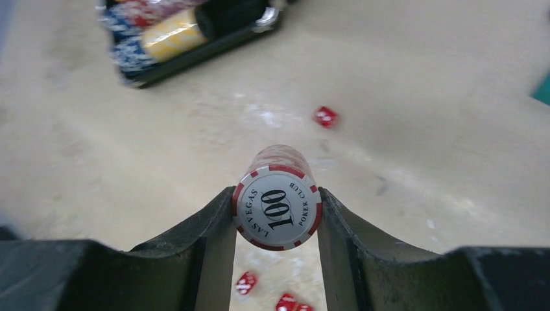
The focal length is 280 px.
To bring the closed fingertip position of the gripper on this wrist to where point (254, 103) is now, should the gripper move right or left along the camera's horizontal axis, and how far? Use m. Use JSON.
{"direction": "left", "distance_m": 0.027}

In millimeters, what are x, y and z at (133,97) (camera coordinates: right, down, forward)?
(-196, -83, 374)

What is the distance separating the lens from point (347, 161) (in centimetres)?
28.8

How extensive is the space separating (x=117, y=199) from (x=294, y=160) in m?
0.344

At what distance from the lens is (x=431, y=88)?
0.261 m

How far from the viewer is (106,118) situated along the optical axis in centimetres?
39.1

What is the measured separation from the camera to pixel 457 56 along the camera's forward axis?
253mm

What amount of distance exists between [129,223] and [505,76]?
0.457 meters

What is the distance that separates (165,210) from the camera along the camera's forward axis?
1.192 ft

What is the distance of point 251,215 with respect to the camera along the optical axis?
0.405 feet

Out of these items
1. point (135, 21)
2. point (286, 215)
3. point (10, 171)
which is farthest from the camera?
point (10, 171)

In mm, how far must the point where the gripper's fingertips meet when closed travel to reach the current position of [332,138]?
161

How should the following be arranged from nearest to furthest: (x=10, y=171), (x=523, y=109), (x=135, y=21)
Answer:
(x=523, y=109), (x=135, y=21), (x=10, y=171)

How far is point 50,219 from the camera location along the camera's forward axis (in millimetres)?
435

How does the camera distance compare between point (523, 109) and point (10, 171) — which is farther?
point (10, 171)

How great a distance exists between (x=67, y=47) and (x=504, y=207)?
57.5 centimetres

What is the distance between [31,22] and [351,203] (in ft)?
1.795

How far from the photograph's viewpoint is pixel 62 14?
41.1 centimetres

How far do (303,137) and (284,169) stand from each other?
0.186 metres

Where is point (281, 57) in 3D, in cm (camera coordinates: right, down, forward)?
(0.1, -11.1, 30.6)

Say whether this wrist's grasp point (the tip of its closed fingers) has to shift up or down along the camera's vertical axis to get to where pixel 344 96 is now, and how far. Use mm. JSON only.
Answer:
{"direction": "up", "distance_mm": 90}

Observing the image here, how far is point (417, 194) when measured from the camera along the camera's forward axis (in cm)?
26.8

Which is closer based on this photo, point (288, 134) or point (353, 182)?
point (353, 182)

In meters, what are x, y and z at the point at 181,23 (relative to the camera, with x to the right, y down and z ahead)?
(-0.103, -0.142, 0.291)

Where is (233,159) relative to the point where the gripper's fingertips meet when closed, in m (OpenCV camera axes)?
(-0.053, -0.026, 0.181)

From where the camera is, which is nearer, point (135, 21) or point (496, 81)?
point (496, 81)

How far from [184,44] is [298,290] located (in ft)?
1.015
